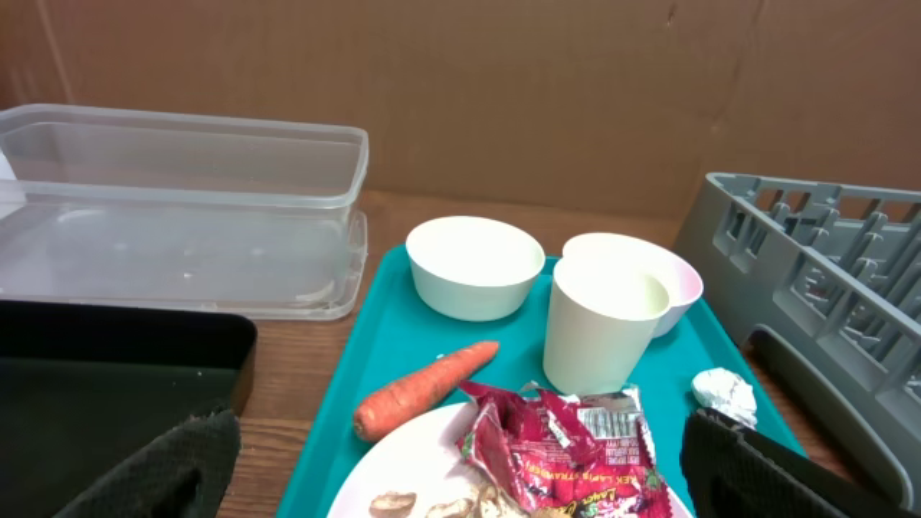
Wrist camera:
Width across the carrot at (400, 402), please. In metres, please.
0.02 metres, roughly.

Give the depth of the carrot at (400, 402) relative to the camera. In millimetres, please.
Approximately 271 millimetres.

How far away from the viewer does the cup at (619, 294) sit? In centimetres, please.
Looks like 33 centimetres.

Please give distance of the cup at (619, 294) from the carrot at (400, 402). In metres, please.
Around 0.17 metres.

